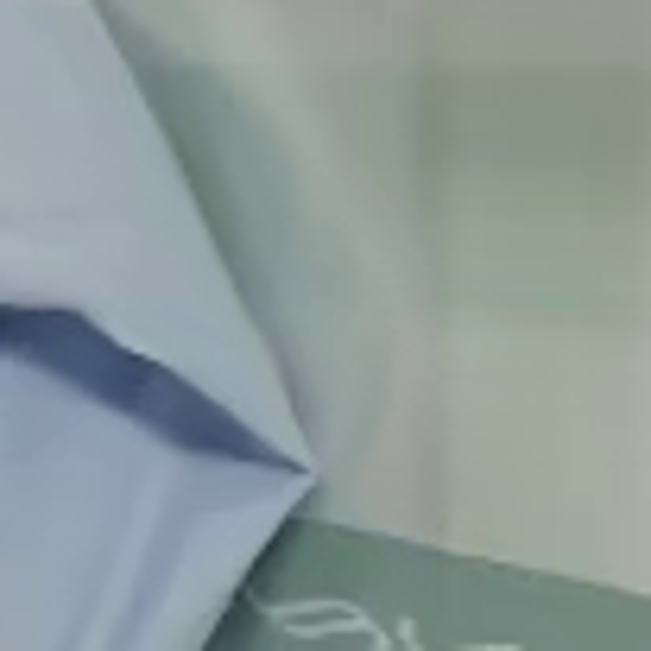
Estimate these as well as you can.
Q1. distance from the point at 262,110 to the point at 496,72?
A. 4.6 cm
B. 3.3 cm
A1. A. 4.6 cm

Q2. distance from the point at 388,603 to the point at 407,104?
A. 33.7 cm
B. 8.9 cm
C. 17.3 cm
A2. B. 8.9 cm

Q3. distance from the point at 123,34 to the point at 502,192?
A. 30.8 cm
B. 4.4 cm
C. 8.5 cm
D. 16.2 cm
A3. C. 8.5 cm

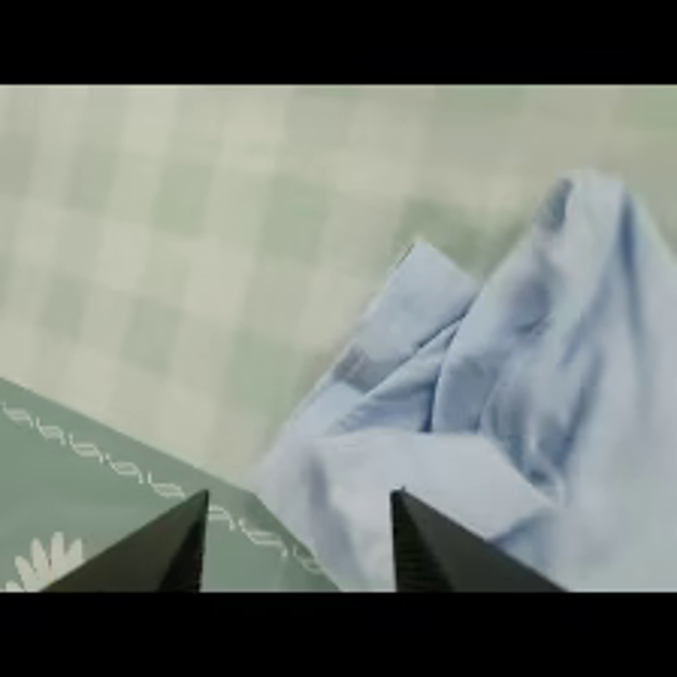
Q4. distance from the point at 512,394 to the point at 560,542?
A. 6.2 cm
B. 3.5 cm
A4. A. 6.2 cm

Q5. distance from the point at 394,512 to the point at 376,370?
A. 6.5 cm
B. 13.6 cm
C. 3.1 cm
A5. B. 13.6 cm

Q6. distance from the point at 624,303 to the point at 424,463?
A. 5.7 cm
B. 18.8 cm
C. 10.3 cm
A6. C. 10.3 cm

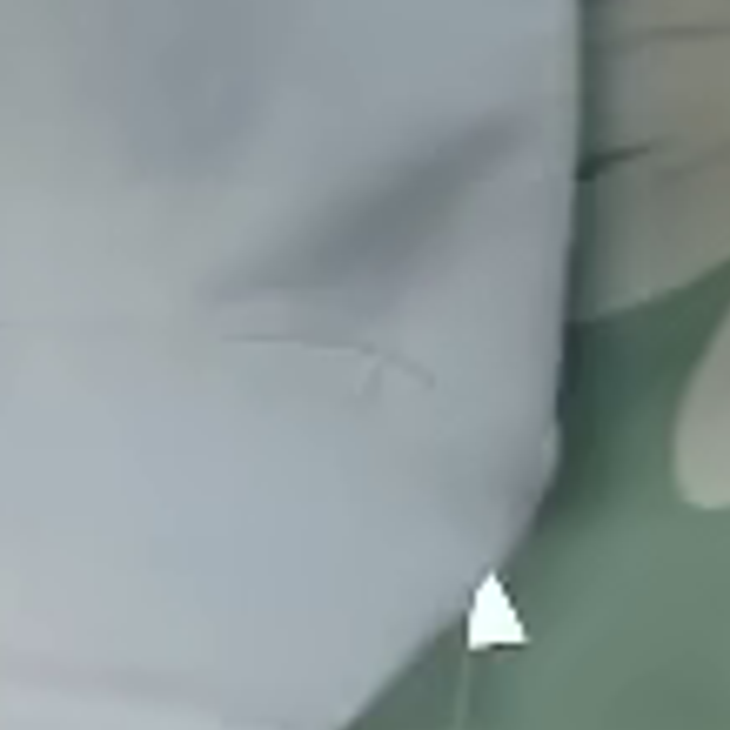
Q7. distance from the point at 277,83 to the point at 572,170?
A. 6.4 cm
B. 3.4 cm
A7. B. 3.4 cm

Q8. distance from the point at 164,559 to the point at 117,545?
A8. 0.8 cm

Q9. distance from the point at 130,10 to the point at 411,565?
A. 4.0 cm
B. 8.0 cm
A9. B. 8.0 cm

